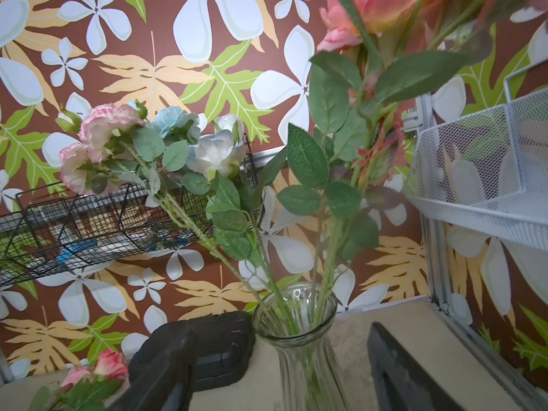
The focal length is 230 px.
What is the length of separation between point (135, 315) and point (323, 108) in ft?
2.310

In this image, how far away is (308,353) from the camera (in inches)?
9.81

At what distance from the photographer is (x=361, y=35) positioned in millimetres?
120

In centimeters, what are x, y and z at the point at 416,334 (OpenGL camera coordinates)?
(28.2, -23.8, -44.6)

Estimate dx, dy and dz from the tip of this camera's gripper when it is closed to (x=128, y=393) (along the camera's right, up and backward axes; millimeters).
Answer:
(-43, 4, 32)

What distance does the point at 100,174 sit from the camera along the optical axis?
0.337 m

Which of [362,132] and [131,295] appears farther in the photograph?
[131,295]

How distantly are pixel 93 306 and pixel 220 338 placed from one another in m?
0.406

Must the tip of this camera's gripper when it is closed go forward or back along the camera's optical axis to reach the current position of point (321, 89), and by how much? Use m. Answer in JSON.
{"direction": "forward", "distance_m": 0.075}

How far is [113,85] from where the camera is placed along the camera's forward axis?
1.691 ft

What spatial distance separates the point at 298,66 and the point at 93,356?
0.890 m

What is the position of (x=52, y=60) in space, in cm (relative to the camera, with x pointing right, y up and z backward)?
(-47.6, 29.2, -51.3)

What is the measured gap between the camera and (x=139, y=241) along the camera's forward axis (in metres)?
0.418

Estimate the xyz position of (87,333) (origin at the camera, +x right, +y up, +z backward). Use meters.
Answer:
(-0.511, -0.329, -0.652)

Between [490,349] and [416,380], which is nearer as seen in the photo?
[416,380]

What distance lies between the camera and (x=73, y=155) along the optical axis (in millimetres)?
310

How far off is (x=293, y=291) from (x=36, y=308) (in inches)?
30.41

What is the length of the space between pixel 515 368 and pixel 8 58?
1.146 m

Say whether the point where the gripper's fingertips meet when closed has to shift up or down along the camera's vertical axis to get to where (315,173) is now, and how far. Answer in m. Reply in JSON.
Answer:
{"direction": "up", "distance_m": 0.075}

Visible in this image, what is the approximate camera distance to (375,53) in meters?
0.123

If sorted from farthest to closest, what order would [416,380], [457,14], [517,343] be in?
[517,343] > [457,14] > [416,380]

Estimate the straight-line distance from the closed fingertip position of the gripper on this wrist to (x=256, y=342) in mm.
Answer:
511

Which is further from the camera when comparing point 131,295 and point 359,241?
point 131,295

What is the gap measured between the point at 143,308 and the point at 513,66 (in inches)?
33.25

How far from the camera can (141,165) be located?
0.298m

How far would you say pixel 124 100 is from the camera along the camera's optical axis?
1.709ft

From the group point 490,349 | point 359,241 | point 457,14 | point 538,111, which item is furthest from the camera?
point 490,349
